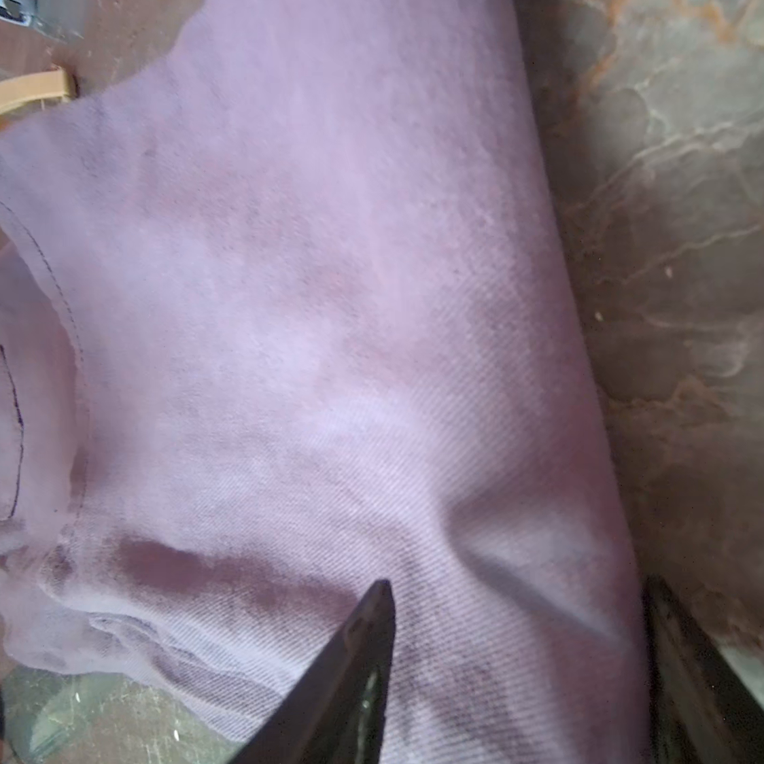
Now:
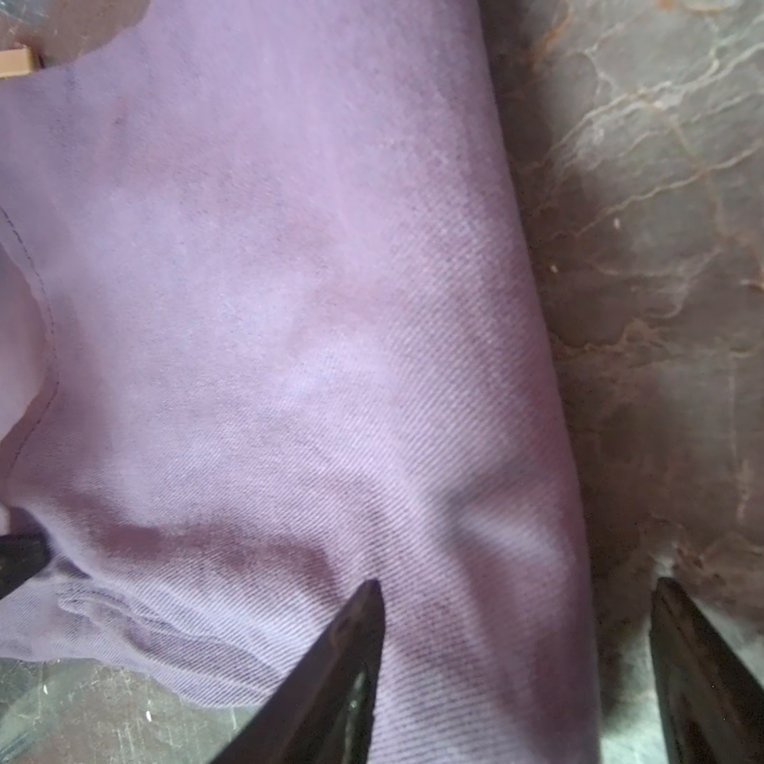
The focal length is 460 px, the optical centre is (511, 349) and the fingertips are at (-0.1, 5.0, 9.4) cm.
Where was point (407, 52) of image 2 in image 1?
[448, 104]
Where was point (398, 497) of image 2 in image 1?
[435, 549]
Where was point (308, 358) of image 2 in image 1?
[338, 405]
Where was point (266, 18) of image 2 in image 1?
[297, 58]
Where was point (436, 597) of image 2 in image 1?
[476, 660]
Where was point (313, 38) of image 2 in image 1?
[348, 87]
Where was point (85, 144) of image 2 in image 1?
[116, 175]
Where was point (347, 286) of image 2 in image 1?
[381, 339]
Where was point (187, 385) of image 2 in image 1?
[216, 416]
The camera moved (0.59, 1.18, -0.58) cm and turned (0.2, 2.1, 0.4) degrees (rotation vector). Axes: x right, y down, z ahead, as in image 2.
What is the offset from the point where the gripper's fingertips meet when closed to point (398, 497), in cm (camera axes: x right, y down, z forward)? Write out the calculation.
Same point in image 1: (435, 549)
Lens distortion: small
Without the rotation = (435, 549) rotated by (-0.2, -2.1, -0.4) degrees = (419, 553)
Parallax in y = 553 - 497 = 56 px
Pixels from centre = 553 - 349 = 204 px
Depth = (focal length · move down - pixels from centre · move ahead) / parallax = (460 · 1.18 - 204 · (-0.58)) / 56 = (542.8 - (-118.32)) / 56 = 661.12 / 56 = 11.8 cm
Right of the camera ≈ -2.9 cm
Down from the camera ≈ 3.6 cm
From the fingertips = (right, down, depth) - fingertips = (-2.9, 3.6, 11.8) - (-0.1, 5.0, 9.4) = (-2.8, -1.4, 2.4) cm
Between the fingers? no
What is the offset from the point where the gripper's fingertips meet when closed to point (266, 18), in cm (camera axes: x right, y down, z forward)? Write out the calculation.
Same point in image 1: (297, 58)
Lens distortion: small, but non-square pixels can throw off triangulation
Depth by eye ≈ 11.7 cm
Right of the camera ≈ -6.2 cm
Down from the camera ≈ -7.9 cm
From the fingertips = (right, down, depth) - fingertips = (-6.2, -7.9, 11.7) - (-0.1, 5.0, 9.4) = (-6.1, -12.9, 2.3) cm
Between the fingers? no
